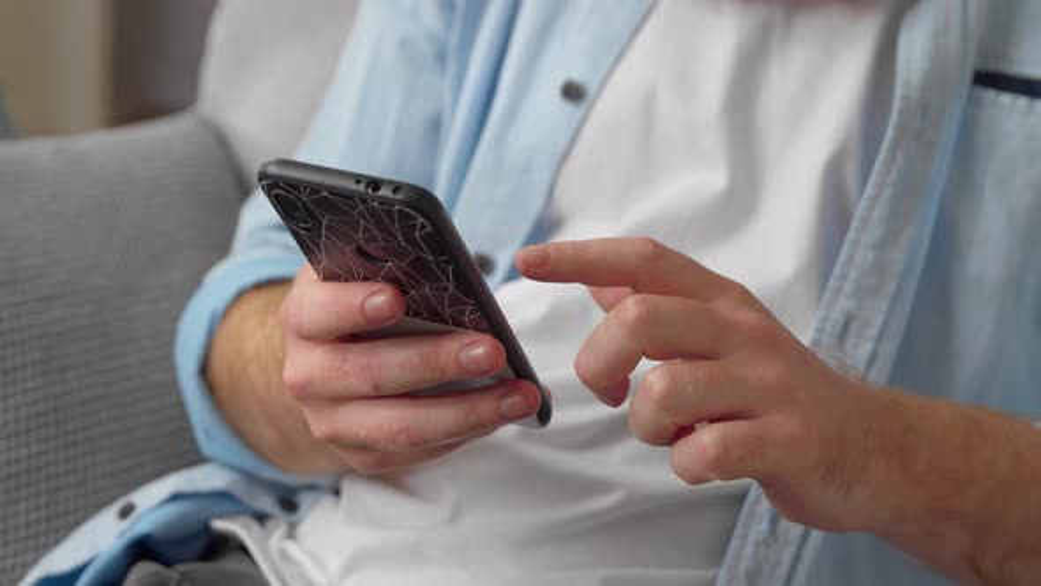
point (25, 431) depth beyond the smartphone at (396, 258) (meters) = 0.233
point (720, 64) rearward offset from point (757, 449) (meters) = 0.188
the smartphone at (396, 258) to point (563, 320) straight line (meters) = 0.199
distance from camera to point (563, 320) (meters) = 0.848
Distance (point (757, 449), the shirt cuff at (196, 359)) (meters) = 0.346
